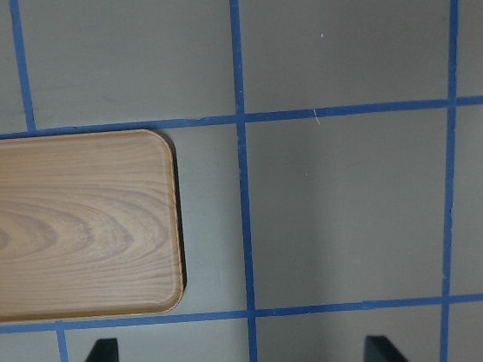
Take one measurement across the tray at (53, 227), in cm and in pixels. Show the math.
Actual size ≈ 22.4 cm
Edge pixels: (46, 137), (58, 318)
Apparent size = √((58 − 46)² + (318 − 137)²) = 181 px
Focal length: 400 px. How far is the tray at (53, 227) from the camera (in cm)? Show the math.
Depth = focal length × actual size ÷ apparent size = 400 × 22.4 ÷ 181 = 49.5 cm
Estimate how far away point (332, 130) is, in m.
0.466
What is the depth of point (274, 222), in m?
0.485
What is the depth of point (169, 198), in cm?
47.8
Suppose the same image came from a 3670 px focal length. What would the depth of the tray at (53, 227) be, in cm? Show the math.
Depth = focal length × actual size ÷ apparent size = 3670 × 22.4 ÷ 181 = 454.2 cm
